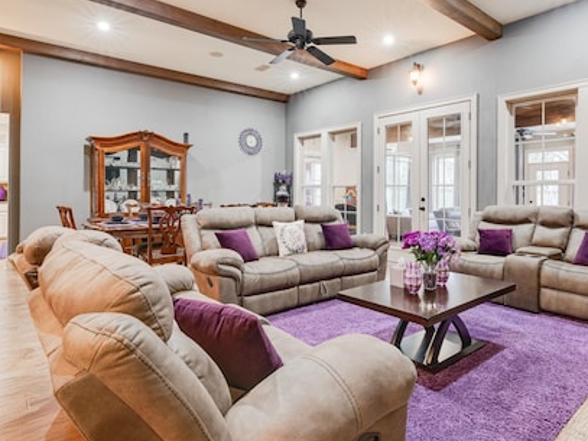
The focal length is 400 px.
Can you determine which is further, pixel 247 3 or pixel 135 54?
pixel 135 54

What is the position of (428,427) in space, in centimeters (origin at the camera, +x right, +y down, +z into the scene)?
(64, 96, 190)

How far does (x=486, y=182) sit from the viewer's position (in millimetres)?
4884

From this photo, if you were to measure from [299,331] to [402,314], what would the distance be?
3.51 feet

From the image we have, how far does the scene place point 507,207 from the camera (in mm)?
4387

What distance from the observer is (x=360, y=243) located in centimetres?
460

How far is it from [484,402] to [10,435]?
7.58 feet

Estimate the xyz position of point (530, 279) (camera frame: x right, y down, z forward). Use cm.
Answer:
(217, 53, 356)

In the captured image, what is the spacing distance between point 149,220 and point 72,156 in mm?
2070

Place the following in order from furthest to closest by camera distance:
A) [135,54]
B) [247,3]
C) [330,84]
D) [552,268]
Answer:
[330,84] > [135,54] > [247,3] > [552,268]

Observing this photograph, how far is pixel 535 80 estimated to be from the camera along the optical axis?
4.37m

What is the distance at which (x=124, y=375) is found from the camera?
32.0 inches

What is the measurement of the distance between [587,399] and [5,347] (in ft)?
12.2

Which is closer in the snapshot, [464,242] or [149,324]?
[149,324]

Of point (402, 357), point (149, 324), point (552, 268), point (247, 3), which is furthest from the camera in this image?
point (247, 3)

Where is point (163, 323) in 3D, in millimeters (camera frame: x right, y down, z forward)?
(-323, 254, 1047)

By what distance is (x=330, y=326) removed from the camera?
10.8ft

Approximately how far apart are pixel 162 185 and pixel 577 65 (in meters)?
5.81

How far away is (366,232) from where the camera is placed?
6557mm

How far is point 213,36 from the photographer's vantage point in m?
4.90

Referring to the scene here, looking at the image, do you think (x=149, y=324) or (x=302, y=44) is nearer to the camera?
(x=149, y=324)

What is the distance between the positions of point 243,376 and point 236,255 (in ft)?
7.49

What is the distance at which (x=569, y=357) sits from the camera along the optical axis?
2.61 m
